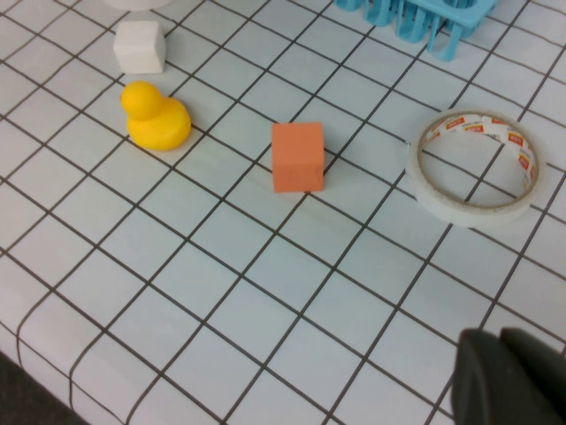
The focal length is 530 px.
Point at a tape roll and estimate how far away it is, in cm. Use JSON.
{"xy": [474, 159], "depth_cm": 40.5}
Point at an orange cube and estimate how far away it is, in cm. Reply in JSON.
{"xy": [299, 158], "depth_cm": 36.6}
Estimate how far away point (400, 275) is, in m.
0.360
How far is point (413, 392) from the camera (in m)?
0.323
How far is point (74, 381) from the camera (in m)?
0.336
